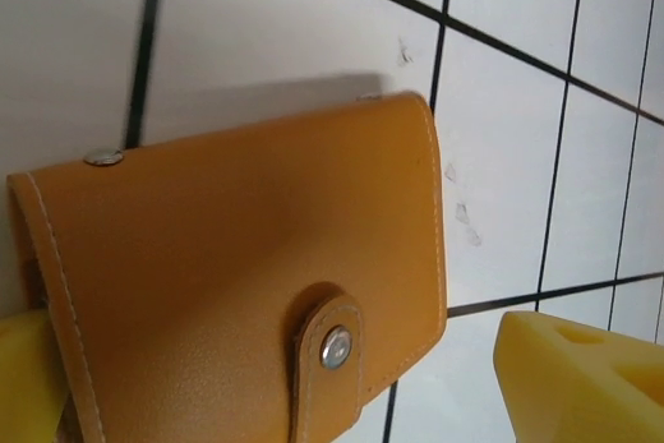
Query: The distance from the gripper fingertips to the wallet @ <240, 281> is what?
Result: 1.3 centimetres
Query: Please find the distance between the metal snap stud @ <336, 347> and the gripper's fingertips.
Result: 1.7 centimetres
